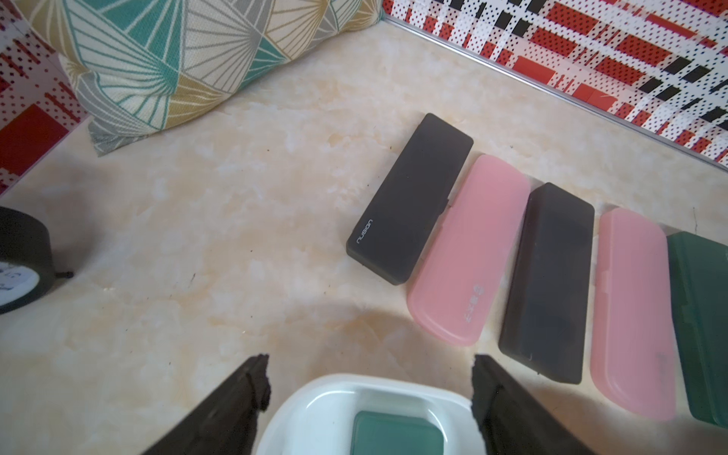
The black case seen at <393, 229> is approximately 6.8 cm in width.
